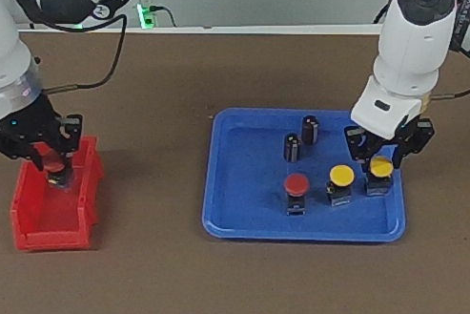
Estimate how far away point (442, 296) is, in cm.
91.4
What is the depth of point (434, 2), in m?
0.687
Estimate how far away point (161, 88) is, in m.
1.145
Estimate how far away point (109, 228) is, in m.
0.970
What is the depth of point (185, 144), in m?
1.073
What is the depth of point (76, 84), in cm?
115.1
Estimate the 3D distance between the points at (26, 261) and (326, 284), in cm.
47.9
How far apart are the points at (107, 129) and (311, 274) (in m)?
0.468
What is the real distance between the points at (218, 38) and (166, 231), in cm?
45.6
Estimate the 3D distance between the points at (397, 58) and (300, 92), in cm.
42.8
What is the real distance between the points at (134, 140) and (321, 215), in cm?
37.0
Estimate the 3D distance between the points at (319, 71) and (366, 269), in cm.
43.1
